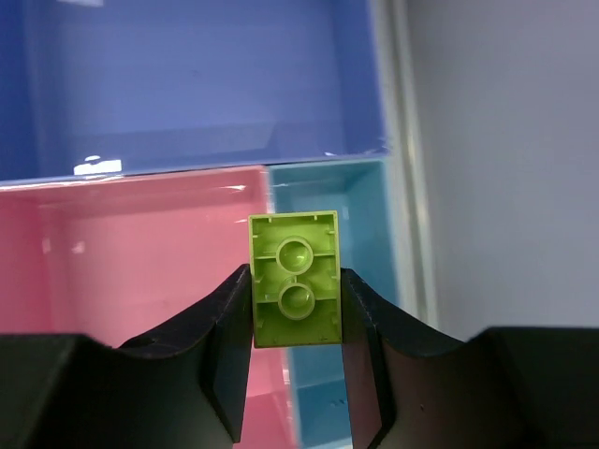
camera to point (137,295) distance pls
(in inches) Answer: Depth: 10.0 in.
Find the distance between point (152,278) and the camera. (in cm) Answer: The camera is 25.7 cm from point (152,278).
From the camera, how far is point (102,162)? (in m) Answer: Point (102,162) sits about 0.253 m away.
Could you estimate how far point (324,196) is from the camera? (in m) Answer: Estimated at 0.281 m.
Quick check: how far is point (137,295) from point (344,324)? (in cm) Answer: About 18.4 cm, straight-line.
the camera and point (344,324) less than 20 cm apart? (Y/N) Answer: Y
